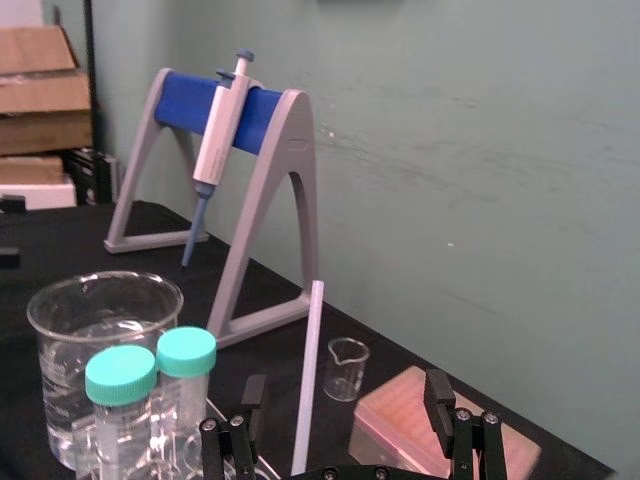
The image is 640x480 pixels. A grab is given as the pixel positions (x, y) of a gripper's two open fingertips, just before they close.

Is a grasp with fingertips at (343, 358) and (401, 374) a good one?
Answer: No

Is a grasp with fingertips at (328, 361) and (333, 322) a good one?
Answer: No

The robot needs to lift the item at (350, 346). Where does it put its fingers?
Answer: [[313, 366], [373, 381]]

